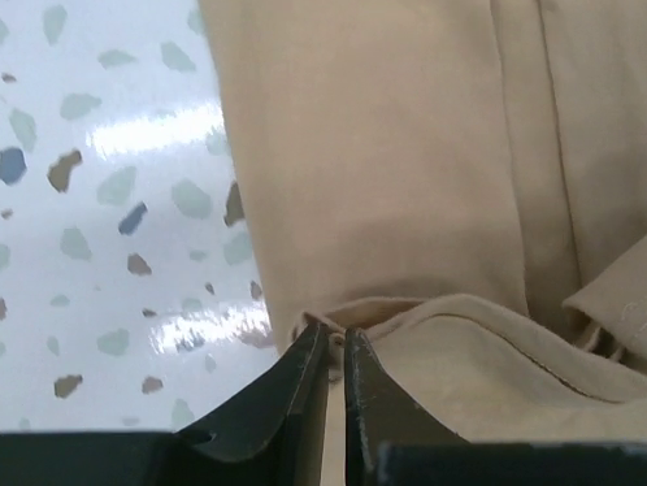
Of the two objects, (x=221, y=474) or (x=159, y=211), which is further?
(x=159, y=211)

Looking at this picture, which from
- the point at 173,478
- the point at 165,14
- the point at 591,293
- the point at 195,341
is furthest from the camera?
the point at 195,341

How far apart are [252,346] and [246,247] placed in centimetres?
4.5

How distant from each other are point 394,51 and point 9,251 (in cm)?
18.2

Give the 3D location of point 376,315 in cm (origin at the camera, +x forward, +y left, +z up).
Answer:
(20.4, -2.2, -2.9)

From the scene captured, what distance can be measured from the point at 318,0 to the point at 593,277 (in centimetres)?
15.7

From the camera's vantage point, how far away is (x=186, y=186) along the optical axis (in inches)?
8.54

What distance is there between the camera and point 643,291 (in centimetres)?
16.5

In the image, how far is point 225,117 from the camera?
8.19 inches

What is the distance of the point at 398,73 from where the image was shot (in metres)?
0.200

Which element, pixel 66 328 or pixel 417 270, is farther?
pixel 66 328

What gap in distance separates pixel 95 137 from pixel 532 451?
0.220 meters

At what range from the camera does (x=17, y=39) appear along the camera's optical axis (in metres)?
0.211

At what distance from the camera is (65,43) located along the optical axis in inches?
8.26

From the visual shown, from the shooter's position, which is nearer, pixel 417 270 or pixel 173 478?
pixel 173 478

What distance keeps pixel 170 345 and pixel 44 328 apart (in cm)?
5.6

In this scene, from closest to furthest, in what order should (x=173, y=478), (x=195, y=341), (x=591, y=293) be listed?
(x=173, y=478)
(x=591, y=293)
(x=195, y=341)

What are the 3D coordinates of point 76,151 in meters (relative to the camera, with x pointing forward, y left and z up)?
(0.217, 0.102, 0.038)

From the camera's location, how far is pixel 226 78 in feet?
0.679

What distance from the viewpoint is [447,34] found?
196 millimetres

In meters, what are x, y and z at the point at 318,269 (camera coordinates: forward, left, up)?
(0.214, 0.002, -0.011)

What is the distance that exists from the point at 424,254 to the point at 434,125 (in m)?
0.052

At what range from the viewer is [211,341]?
228 millimetres
